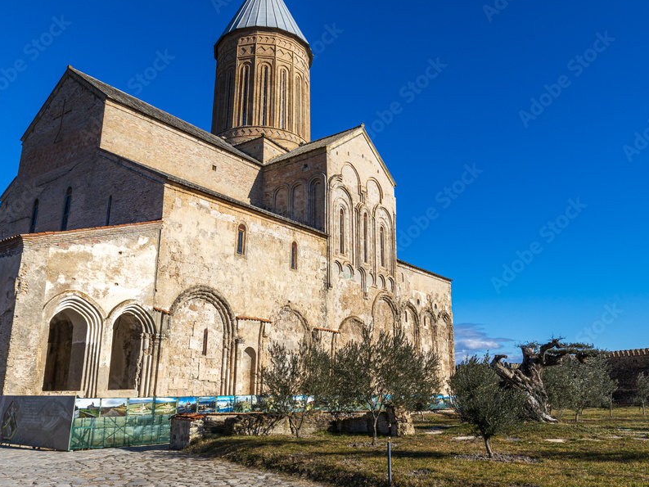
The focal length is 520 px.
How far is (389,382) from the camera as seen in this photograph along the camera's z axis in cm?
1297

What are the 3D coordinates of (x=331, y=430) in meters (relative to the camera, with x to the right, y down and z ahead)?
(0.23, 5.61, 15.59)

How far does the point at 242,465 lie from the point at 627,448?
8.45 metres

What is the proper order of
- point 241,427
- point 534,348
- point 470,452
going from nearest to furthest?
1. point 470,452
2. point 241,427
3. point 534,348

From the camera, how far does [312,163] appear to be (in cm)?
2485

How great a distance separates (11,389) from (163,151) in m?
11.9

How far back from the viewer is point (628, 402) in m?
33.8

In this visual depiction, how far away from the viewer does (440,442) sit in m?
12.9

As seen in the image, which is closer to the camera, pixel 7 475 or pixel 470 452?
pixel 7 475

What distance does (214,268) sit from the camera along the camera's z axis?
1840cm

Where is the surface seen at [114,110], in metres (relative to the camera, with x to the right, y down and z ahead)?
(-8.33, -5.31, 20.73)

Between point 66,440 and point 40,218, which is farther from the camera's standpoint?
point 40,218

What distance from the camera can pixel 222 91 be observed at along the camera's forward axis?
3070 centimetres

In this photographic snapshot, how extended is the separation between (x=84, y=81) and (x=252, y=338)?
493 inches

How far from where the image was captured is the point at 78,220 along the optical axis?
20.1m

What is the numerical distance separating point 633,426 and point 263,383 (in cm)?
1274

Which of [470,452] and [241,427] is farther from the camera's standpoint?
[241,427]

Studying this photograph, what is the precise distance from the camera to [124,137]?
68.9ft

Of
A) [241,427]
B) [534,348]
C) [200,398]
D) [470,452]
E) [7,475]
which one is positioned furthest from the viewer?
[534,348]

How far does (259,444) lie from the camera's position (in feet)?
38.3

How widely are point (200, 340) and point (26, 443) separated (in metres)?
6.18

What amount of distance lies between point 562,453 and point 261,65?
84.9 feet

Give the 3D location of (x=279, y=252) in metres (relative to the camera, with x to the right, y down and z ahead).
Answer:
(-1.82, 0.36, 21.04)
